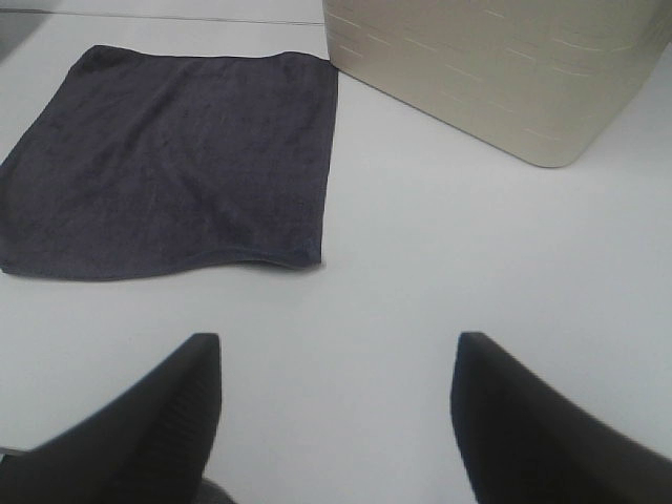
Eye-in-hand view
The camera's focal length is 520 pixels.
remaining stroke from the fingertips to the beige basket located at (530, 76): 365 mm
the beige basket sideways distance from gripper: Right: 174 mm
Up/down to aim the fingers at the beige basket (camera frame): Up
